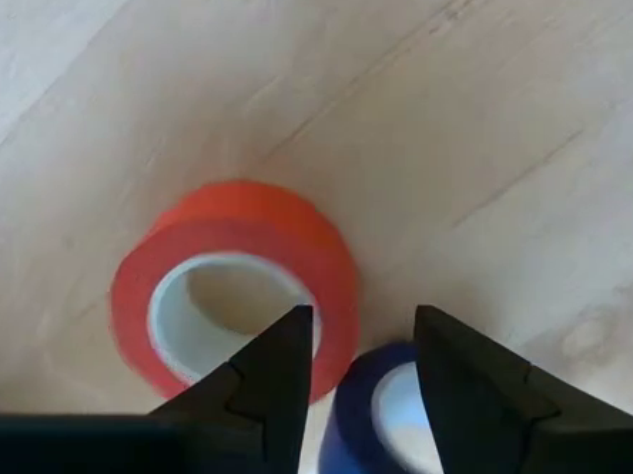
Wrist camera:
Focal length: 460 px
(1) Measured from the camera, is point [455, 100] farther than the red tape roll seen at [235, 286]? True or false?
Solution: false
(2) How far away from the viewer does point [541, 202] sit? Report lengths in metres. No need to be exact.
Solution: 0.12
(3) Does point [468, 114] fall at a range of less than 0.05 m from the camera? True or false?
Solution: false
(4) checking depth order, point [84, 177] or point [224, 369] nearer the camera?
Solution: point [224, 369]
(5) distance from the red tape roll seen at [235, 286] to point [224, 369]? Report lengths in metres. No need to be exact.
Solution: 0.06
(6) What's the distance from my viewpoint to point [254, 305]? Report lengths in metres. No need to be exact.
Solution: 0.13
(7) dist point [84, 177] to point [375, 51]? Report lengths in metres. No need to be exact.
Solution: 0.08
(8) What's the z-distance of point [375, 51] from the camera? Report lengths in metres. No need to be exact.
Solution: 0.11
